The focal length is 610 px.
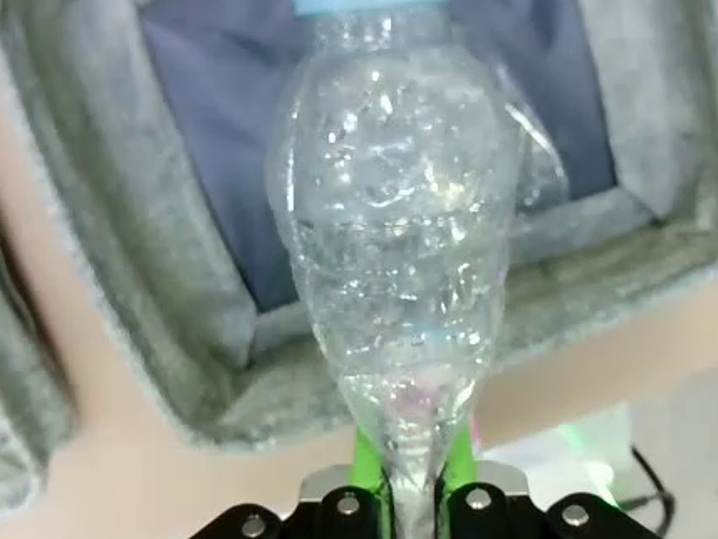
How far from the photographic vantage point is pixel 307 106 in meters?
0.10

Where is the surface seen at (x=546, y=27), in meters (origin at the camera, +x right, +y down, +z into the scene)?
(0.091, -0.119, 0.277)

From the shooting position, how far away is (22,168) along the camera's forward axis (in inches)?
10.85

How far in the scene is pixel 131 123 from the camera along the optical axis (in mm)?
265

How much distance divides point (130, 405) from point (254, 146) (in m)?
0.16

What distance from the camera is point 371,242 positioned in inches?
3.98

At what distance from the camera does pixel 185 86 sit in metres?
0.27

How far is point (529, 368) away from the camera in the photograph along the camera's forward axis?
1.140ft

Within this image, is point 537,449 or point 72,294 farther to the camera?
point 537,449

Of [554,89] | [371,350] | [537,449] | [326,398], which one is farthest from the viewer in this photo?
[537,449]

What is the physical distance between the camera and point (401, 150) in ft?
0.32

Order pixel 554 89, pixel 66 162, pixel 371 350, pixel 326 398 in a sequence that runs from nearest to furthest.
pixel 371 350 < pixel 66 162 < pixel 326 398 < pixel 554 89

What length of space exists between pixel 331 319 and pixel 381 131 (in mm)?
35

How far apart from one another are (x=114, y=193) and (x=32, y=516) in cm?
24.0

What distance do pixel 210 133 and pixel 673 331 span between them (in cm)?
29.8

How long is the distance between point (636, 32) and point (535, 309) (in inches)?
5.96

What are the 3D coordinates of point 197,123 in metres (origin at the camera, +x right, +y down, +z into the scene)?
(-0.076, -0.068, 0.275)

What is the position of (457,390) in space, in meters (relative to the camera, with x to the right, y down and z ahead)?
(0.018, 0.022, 0.109)

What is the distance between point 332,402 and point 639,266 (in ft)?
0.51

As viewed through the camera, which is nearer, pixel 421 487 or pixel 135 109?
pixel 421 487

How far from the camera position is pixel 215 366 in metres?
0.29

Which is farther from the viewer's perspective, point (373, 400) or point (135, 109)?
point (135, 109)

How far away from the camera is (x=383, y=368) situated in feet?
0.35
